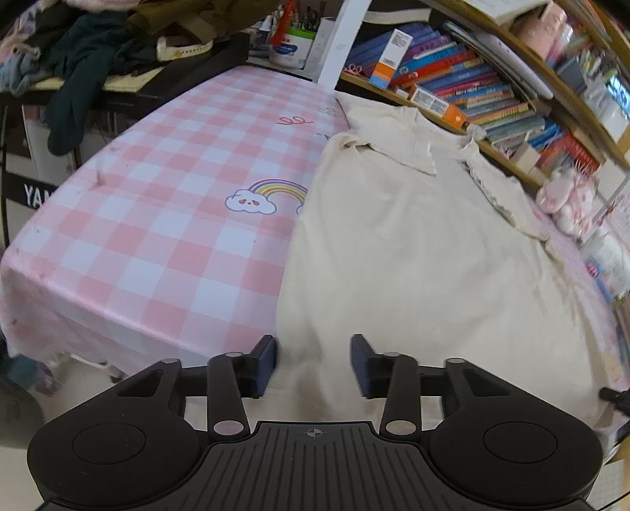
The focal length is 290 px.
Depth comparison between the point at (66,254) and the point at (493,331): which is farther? point at (493,331)
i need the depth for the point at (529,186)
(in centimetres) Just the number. 63.9
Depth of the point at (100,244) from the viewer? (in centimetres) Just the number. 16.5
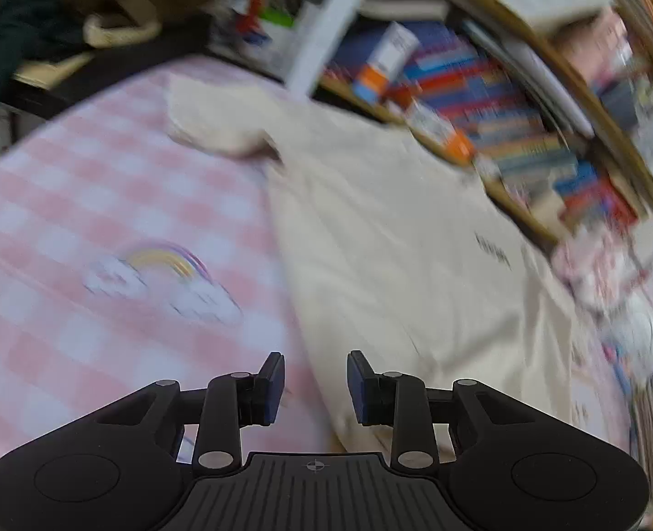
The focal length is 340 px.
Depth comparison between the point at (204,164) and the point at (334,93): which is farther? point at (334,93)
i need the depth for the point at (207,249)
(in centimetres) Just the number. 22.9
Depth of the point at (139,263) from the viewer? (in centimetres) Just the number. 19.6
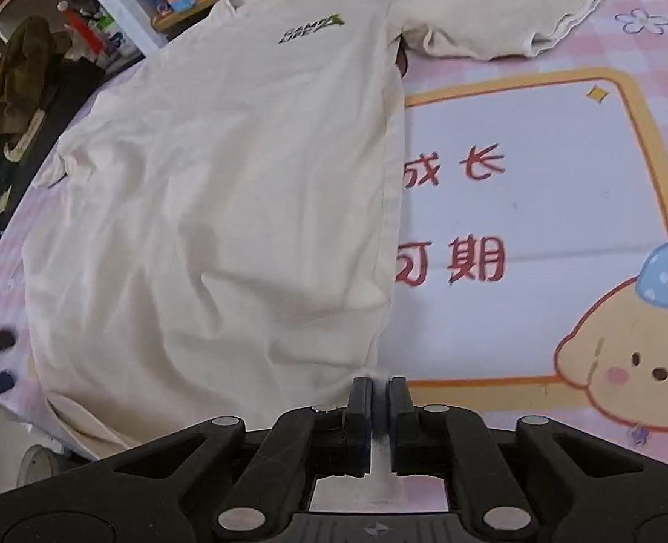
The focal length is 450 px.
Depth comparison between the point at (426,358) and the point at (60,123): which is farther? point at (60,123)
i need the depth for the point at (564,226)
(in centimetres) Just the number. 19.9
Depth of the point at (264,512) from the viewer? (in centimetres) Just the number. 5.8
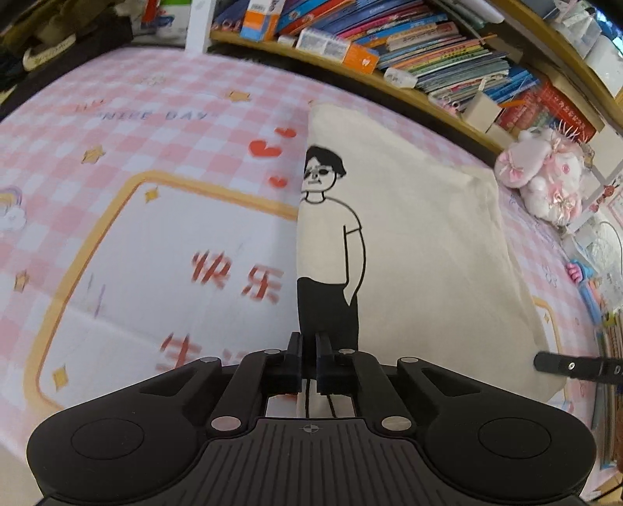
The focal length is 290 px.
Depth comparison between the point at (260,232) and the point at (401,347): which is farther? point at (260,232)
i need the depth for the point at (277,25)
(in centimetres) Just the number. 40.6
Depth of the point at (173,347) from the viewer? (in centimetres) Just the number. 16.4
